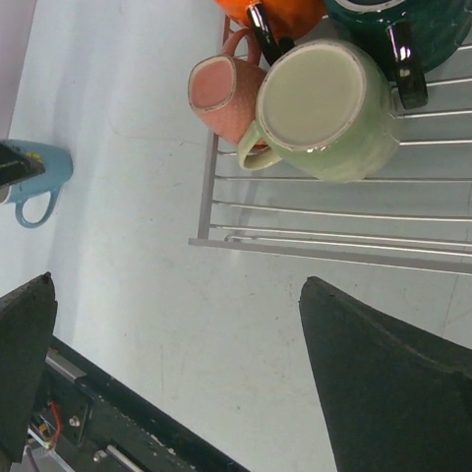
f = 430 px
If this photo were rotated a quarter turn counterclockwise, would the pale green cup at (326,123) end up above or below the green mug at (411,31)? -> below
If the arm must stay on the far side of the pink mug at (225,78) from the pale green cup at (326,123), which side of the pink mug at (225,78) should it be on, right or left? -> left
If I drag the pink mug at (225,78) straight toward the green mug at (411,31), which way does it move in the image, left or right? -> right
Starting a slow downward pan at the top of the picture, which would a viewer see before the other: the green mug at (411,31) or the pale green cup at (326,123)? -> the green mug
